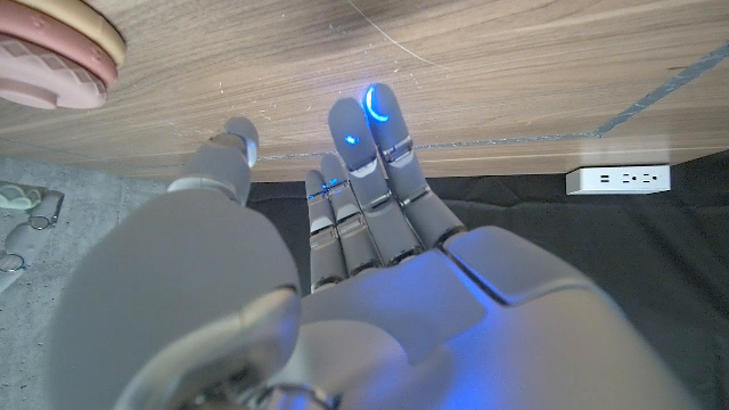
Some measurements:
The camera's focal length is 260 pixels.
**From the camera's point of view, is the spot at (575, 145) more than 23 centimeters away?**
Yes

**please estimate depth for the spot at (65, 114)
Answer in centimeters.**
Somewhere near 36.0 centimeters.

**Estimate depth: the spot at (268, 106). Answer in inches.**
Depth: 12.3 inches.

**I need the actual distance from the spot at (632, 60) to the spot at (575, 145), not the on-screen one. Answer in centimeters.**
approx 22.6 centimeters

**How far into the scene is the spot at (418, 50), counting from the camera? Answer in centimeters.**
The spot at (418, 50) sits about 20.5 centimeters away.

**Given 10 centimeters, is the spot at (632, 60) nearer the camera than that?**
No

